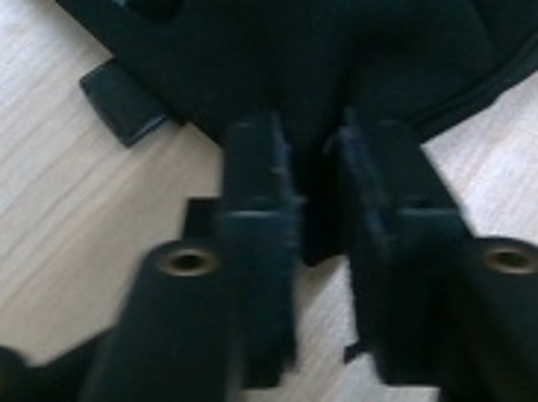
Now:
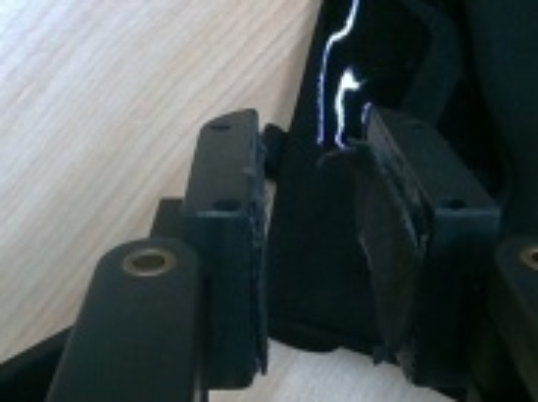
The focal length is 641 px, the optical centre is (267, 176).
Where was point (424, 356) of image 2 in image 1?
on the gripper
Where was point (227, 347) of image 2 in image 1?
on the gripper
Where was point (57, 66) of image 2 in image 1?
out of view
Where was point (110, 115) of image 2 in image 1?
out of view
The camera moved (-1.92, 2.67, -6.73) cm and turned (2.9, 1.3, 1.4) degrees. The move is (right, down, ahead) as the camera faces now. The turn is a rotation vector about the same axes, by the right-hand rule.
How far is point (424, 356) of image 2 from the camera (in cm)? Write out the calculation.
Same point in image 1: it moves with the camera, so can't triangulate
Depth by eye: about 8.8 cm
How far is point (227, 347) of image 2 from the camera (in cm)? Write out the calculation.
Same point in image 1: it moves with the camera, so can't triangulate
Depth by eye: about 8.8 cm
